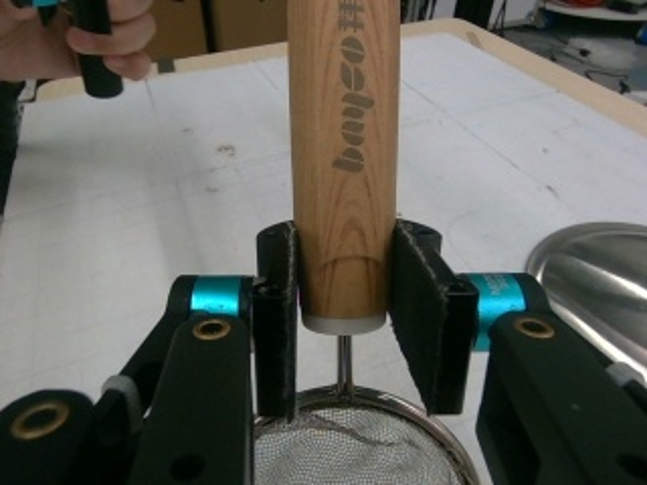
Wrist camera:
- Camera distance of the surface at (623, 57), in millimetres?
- Looks like 2426 mm.
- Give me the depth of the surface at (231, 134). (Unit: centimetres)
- Around 39 cm.
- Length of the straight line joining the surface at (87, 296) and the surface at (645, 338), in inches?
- Approximately 12 in.
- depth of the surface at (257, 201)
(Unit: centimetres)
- I'd say 32 cm.
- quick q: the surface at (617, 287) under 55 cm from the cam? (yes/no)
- Yes
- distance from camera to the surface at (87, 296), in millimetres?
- Its depth is about 249 mm.
